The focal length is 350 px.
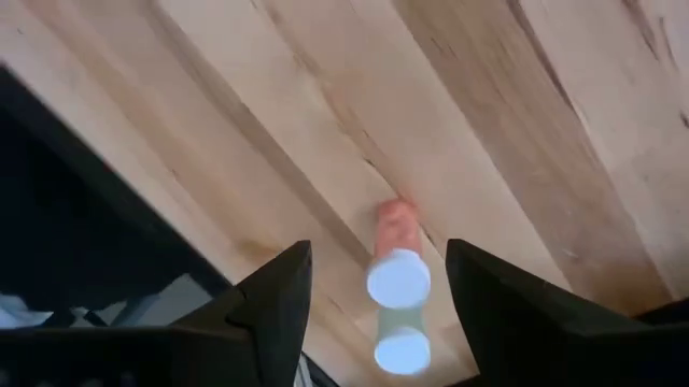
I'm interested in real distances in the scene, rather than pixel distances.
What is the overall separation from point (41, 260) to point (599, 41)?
14.76 inches

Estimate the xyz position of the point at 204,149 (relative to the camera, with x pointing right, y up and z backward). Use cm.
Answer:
(-8.5, 2.5, -20.1)

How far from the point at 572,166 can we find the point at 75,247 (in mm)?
323

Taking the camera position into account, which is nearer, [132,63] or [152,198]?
[132,63]

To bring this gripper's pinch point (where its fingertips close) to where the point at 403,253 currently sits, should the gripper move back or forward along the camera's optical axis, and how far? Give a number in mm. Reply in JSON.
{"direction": "forward", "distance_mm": 38}

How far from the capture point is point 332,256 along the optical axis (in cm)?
22.3

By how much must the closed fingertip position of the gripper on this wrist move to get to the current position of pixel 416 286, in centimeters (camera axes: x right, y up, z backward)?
(1.7, -2.1, -3.9)

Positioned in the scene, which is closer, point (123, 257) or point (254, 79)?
point (254, 79)

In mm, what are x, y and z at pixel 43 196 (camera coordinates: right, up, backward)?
(-205, -2, -230)

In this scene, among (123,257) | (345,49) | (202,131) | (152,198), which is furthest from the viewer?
(123,257)

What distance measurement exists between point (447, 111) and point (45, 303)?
1.108 ft

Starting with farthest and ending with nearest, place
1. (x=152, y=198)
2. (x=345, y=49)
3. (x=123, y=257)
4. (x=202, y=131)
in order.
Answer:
1. (x=123, y=257)
2. (x=152, y=198)
3. (x=202, y=131)
4. (x=345, y=49)

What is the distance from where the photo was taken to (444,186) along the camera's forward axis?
19.3 cm

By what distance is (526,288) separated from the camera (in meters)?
0.071

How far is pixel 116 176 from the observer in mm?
216

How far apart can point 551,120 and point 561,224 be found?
0.061 meters

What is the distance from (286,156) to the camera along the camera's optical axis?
0.196 m

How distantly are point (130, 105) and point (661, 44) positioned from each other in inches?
10.37

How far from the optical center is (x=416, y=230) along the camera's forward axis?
0.579 feet

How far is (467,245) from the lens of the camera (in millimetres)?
99

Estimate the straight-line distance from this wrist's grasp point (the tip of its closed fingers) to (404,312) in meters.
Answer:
0.083

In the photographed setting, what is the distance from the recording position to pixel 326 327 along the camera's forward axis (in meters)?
0.252

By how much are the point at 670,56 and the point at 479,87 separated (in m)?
0.081

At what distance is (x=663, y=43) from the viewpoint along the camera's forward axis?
0.496 feet

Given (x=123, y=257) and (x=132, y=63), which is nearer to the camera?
(x=132, y=63)

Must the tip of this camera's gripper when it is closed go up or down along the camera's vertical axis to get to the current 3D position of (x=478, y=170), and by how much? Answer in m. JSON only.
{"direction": "up", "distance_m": 0.031}

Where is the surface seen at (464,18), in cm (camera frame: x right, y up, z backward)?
(5.1, 7.9, -15.6)
